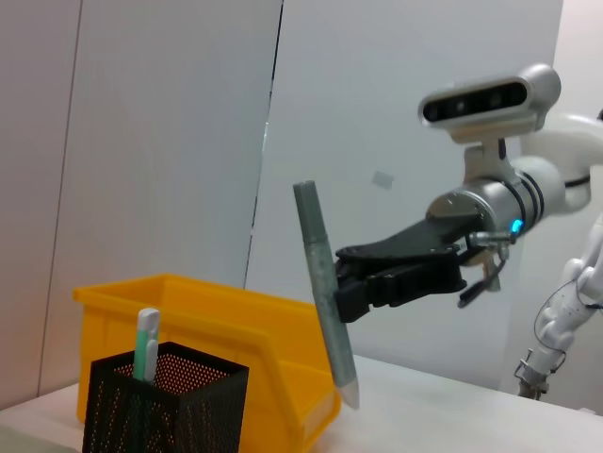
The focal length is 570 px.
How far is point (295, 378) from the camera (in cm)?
55.3
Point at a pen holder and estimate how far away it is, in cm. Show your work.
Pixel: (160, 401)
Edges: (89, 397), (245, 397)
Size in pixels = 245 − 89 = 156 px
Physical size ≈ 9.6 cm
Depth = focal length × physical size / size in pixels = 570 × 9.6 / 156 = 35.1 cm
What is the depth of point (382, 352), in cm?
84.6
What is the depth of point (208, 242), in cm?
79.4
